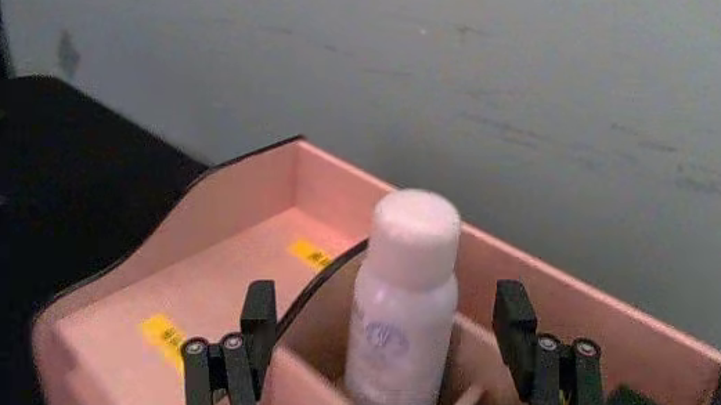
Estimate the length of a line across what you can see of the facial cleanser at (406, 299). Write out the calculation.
True span ≈ 4.3 cm
Edges: (353, 293), (456, 306)
Span in the image = sqrt((456 - 353)^2 + (306 - 293)^2) = 104 px
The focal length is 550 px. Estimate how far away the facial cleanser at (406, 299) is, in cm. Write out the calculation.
Depth = focal length * true span / span in the image = 550 * 4.3 / 104 = 22.7 cm
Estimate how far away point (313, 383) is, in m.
0.240
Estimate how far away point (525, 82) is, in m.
0.355
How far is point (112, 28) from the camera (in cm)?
67.4
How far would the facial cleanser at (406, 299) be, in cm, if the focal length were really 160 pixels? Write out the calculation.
Depth = focal length * true span / span in the image = 160 * 4.3 / 104 = 6.6 cm
